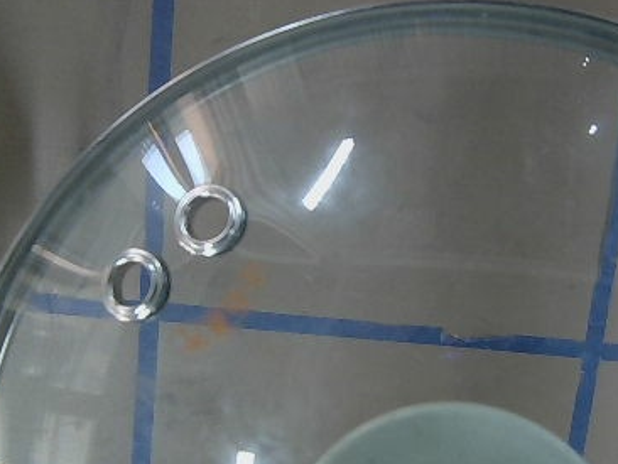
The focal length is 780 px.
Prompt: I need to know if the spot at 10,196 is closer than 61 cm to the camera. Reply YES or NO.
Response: YES

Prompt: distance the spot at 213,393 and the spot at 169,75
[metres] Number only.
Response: 0.156

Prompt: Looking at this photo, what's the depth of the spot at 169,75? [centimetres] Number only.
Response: 39.0

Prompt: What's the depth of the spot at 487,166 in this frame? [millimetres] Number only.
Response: 343

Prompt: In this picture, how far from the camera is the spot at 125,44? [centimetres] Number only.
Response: 38.7

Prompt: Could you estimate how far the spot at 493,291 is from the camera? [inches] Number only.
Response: 15.5

